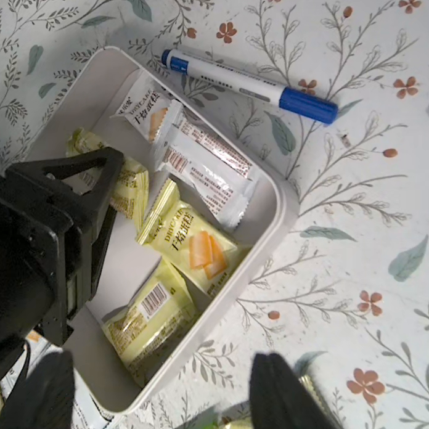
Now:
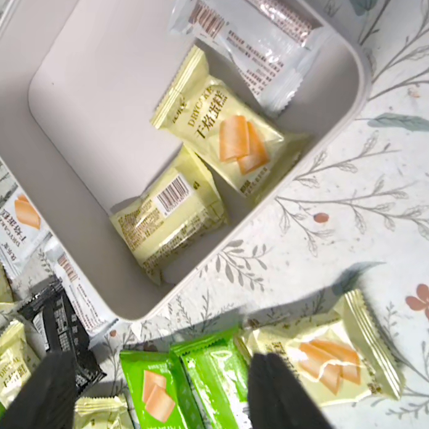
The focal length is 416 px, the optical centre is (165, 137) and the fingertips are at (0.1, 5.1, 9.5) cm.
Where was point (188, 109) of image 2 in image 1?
[164, 227]
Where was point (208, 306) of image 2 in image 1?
[187, 408]
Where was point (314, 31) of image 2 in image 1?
[252, 167]
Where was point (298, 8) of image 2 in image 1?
[237, 152]
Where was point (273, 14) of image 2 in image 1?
[222, 155]
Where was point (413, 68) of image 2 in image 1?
[326, 192]
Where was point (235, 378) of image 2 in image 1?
out of view
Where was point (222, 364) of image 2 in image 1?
out of view
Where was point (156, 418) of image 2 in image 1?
out of view
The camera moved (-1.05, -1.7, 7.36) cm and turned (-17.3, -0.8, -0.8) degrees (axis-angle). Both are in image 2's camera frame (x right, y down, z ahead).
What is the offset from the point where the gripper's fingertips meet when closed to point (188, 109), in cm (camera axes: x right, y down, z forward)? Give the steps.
Match in image 1: (164, 227)
Lens distortion: small
Corrected for the turn = (164, 227) rotated by (17.3, 0.8, 0.8) degrees = (169, 100)
Parallax in x = 169 - 188 = -19 px
Pixels from centre = 169 - 165 = 4 px
Depth = (focal length * move right - pixels from centre * move ahead) / parallax = (416 * (-1.05) - 4 * 7.36) / (-19) = (-436.8 - 29.44) / (-19) = -466.24 / (-19) = 24.5 cm
Right of the camera = (x - centre x) * depth / focal length = (188 - 165) * 24.5 / 416 = 1.4 cm
Down from the camera = (y - centre y) * depth / focal length = (109 - 137) * 24.5 / 416 = -1.6 cm
Offset = (right, down, depth) - fingertips = (1.4, -1.6, 24.5) - (0.1, 5.1, 9.5) = (1.3, -6.7, 15.0) cm
Between the fingers? no
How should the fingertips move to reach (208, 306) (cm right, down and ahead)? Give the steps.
Match in image 1: (187, 408)
Lens distortion: small, but non-square pixels can throw off triangulation
Estimated depth ≈ 27.7 cm
Right of the camera ≈ 2.8 cm
Down from the camera ≈ 10.5 cm
Offset = (right, down, depth) - fingertips = (2.8, 10.5, 27.7) - (0.1, 5.1, 9.5) = (2.7, 5.4, 18.2) cm
Between the fingers? no
